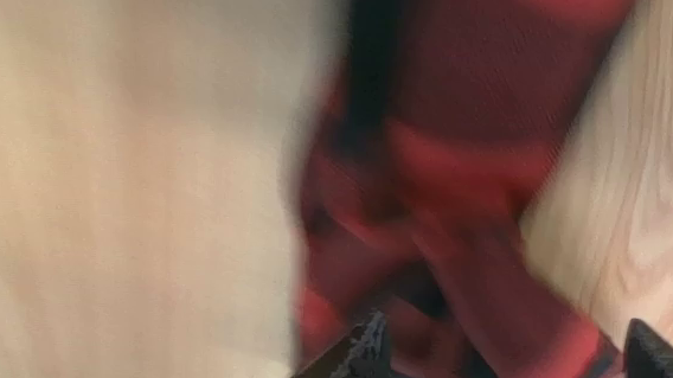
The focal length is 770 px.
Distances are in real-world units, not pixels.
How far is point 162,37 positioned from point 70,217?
0.07m

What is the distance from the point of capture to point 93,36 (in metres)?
0.22

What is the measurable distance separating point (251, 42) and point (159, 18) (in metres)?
0.02

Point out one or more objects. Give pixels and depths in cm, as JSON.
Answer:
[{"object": "blurred cloth", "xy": [479, 345], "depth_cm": 19.7}]

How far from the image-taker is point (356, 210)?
8.46 inches

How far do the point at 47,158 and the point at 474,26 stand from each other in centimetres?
13.5

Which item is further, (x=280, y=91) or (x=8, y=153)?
(x=8, y=153)

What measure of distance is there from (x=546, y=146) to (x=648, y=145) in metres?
0.03

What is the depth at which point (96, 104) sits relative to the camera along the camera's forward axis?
233 millimetres

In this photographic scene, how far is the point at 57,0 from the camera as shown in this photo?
0.721 feet

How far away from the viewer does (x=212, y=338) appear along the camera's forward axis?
267 mm

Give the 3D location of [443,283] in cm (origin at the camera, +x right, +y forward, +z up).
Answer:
(2.9, 20.6, -2.6)

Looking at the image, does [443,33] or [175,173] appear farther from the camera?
[175,173]

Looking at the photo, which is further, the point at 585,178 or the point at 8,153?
the point at 8,153

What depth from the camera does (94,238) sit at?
25.8 cm

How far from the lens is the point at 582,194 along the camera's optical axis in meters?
0.20

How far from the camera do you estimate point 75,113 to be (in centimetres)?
23.6

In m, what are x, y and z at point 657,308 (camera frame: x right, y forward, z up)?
(0.096, 0.216, -0.036)
